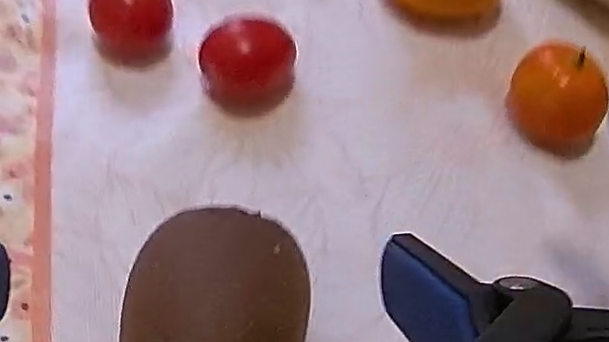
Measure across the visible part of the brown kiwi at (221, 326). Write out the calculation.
True size ≈ 4.8 cm
Edges: (121, 317), (306, 334)
Size in the image = √((306 - 121)² + (334 - 317)²) = 186 px
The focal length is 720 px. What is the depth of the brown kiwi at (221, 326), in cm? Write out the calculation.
Distance from the camera = focal length × true size / size in the image = 720 × 4.8 / 186 = 18.6 cm
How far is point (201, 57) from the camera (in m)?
0.248
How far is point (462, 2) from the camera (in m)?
0.270
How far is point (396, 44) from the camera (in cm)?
27.7
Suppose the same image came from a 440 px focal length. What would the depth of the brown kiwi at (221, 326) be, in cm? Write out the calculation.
Distance from the camera = focal length × true size / size in the image = 440 × 4.8 / 186 = 11.4 cm
